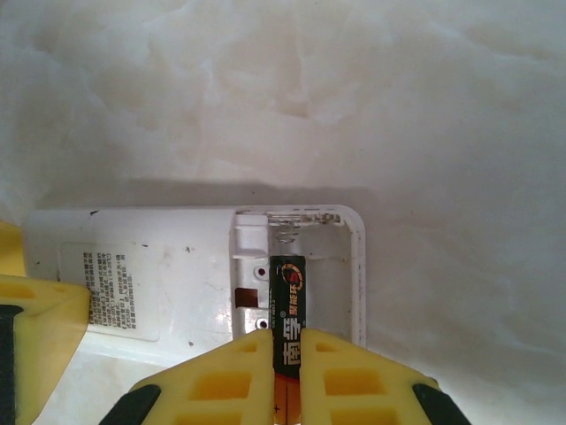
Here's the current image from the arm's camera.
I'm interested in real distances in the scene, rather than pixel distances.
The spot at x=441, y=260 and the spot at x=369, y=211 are 2.4 cm apart.
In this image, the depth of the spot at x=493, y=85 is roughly 9.0 cm.
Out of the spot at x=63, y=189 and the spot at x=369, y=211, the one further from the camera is the spot at x=63, y=189.
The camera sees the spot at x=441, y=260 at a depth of 9.8 cm.
